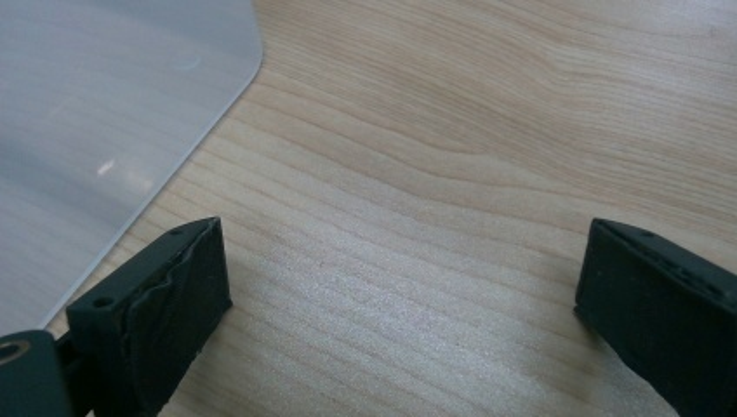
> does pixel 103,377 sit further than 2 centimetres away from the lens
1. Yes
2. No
1
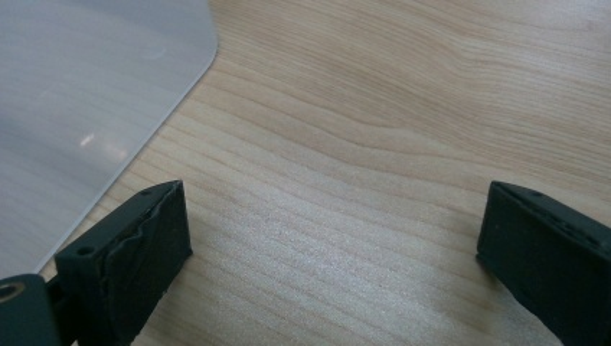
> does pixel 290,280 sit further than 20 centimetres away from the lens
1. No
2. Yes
1
